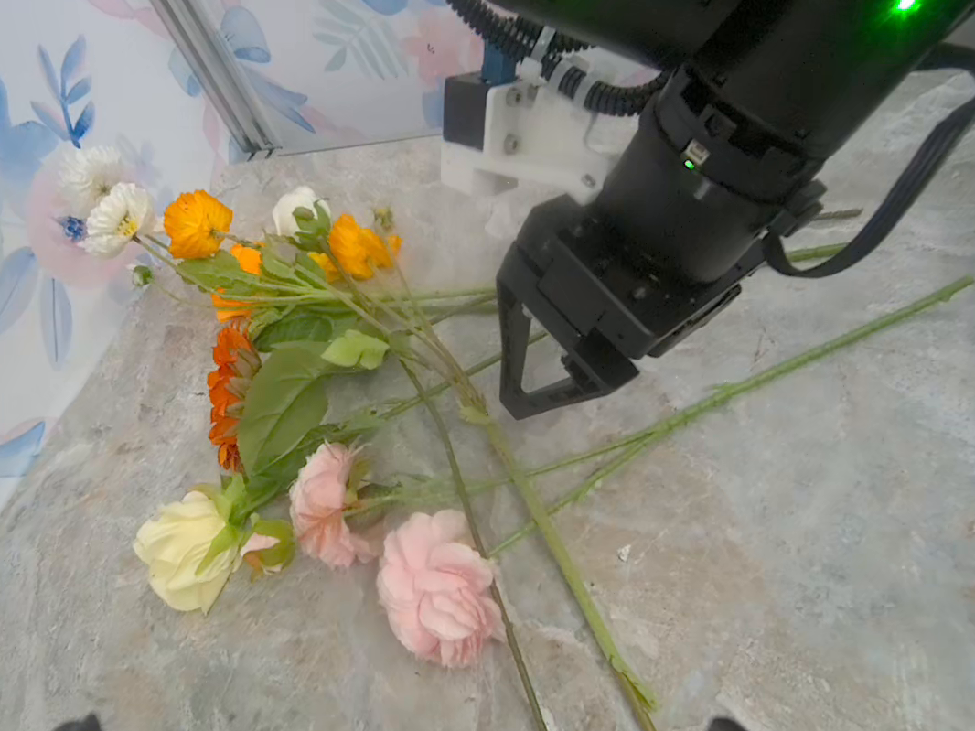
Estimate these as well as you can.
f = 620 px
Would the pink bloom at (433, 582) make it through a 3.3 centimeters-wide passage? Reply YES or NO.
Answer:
NO.
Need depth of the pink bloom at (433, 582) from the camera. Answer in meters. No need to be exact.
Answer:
0.31 meters.
